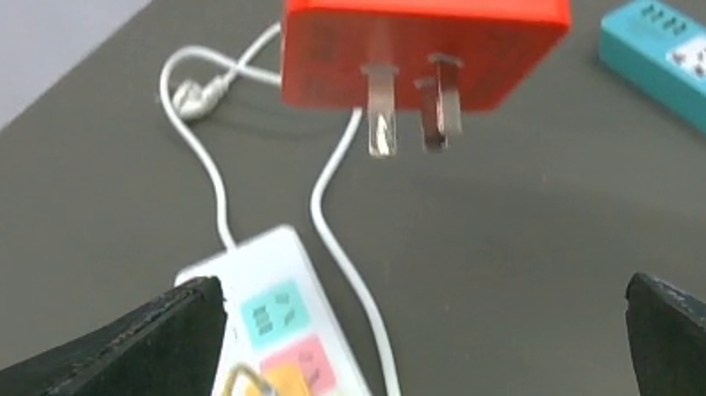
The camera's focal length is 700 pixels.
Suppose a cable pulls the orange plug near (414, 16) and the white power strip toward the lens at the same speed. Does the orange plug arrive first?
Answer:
yes
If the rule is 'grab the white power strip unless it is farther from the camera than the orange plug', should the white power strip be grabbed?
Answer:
no
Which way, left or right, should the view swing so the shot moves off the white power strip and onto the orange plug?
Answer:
right
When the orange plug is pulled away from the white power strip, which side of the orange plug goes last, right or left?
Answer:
left
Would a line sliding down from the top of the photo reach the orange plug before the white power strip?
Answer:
yes
